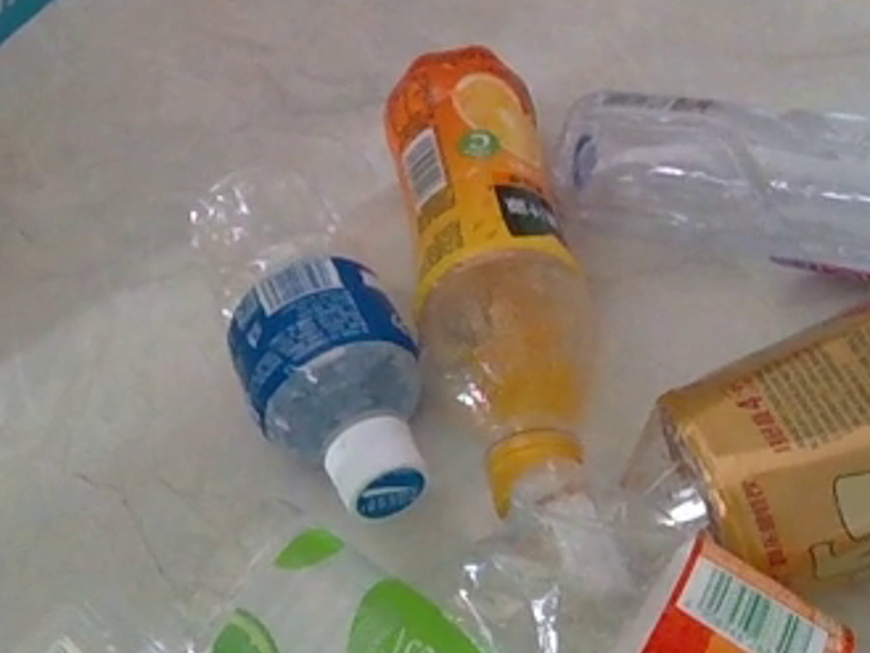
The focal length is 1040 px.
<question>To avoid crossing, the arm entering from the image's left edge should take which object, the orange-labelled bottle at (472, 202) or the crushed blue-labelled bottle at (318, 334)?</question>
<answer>The crushed blue-labelled bottle.</answer>
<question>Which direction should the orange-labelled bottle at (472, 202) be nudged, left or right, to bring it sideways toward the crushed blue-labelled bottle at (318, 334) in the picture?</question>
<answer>Left.</answer>
